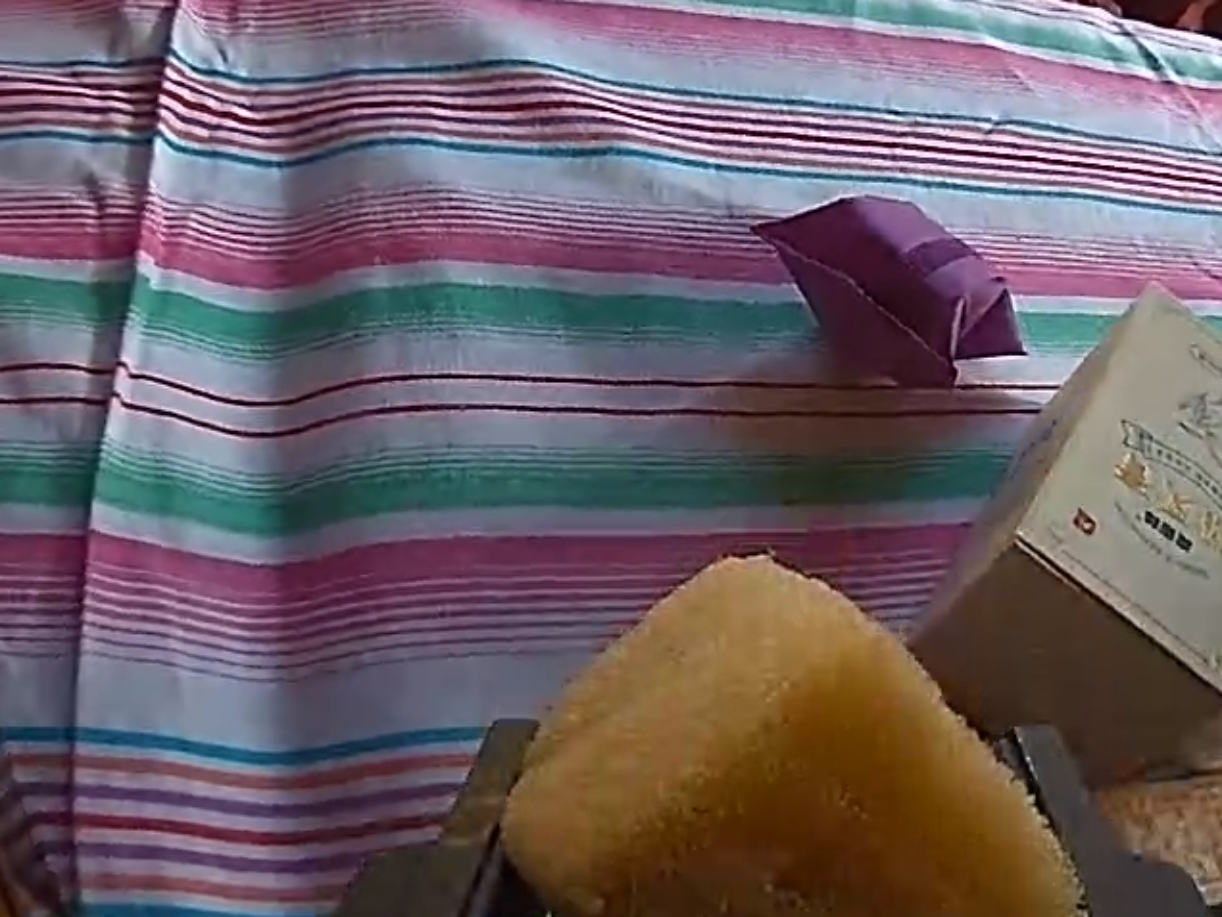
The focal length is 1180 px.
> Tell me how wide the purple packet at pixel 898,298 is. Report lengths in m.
0.038 m.
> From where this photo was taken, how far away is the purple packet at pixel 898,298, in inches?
9.9 in.
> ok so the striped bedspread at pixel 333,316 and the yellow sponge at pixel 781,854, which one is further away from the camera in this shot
The striped bedspread.
